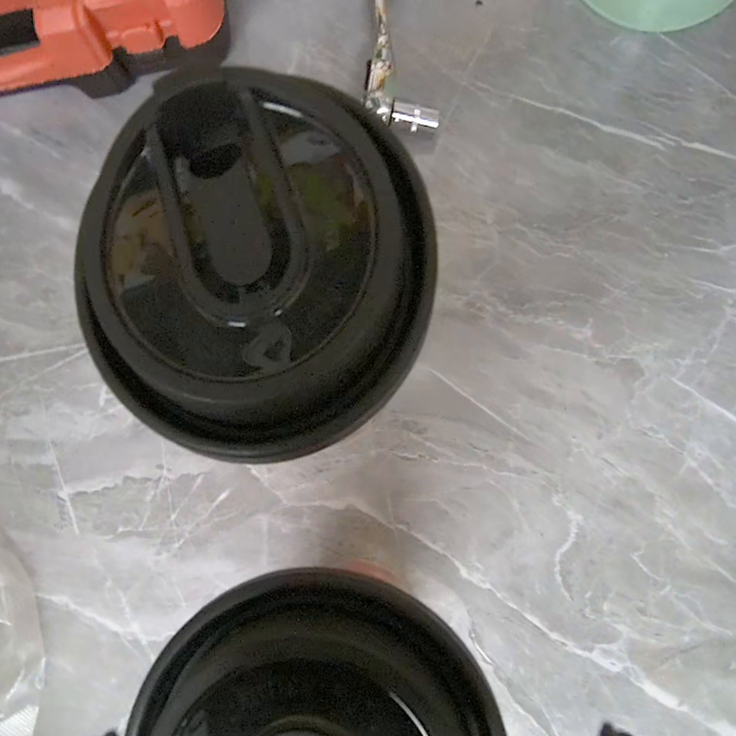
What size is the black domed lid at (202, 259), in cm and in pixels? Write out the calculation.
Actual span ≈ 8.0 cm
Edges: (78, 247), (431, 283)
Apparent span = sqrt((431 - 78)^2 + (283 - 247)^2) = 355 px
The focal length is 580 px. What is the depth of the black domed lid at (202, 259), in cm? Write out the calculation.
Distance = focal length * actual span / apparent span = 580 * 8.0 / 355 = 13.1 cm
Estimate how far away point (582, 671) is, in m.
0.29
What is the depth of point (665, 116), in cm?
30.6
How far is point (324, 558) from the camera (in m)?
0.30
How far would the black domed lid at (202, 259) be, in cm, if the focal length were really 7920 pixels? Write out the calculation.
Distance = focal length * actual span / apparent span = 7920 * 8.0 / 355 = 178.5 cm
